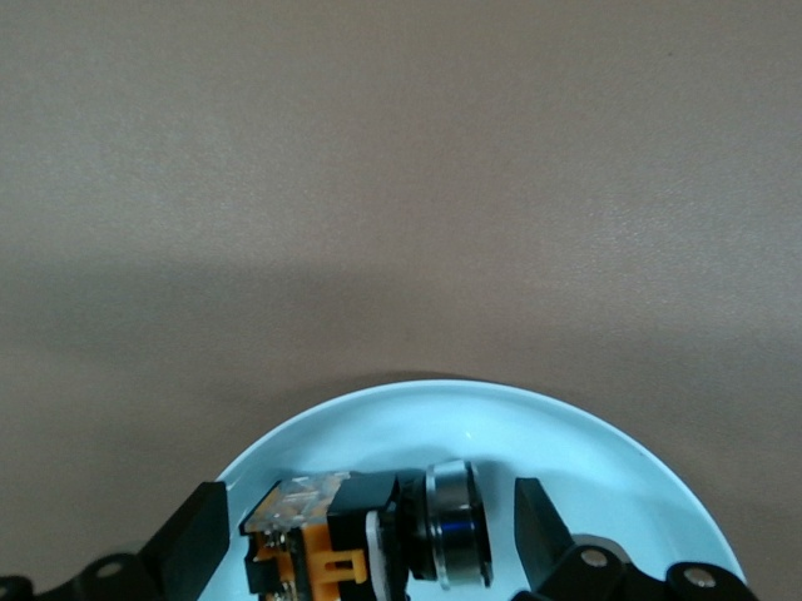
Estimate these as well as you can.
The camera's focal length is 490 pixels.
measured fingertip distance to the switch at (364, 539) - 1.6 in
